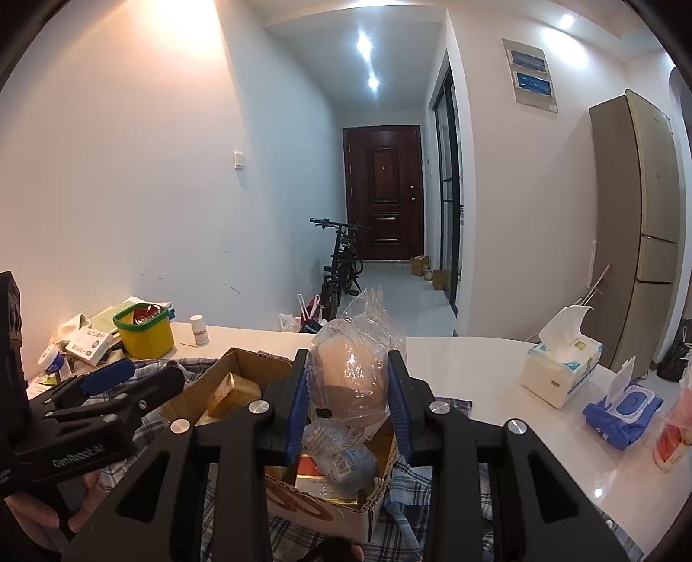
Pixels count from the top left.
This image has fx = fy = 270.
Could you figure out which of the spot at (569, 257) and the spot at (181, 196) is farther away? spot at (569, 257)
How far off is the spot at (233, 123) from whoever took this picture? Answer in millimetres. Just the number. 1112
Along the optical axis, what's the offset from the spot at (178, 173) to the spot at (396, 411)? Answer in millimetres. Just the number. -734
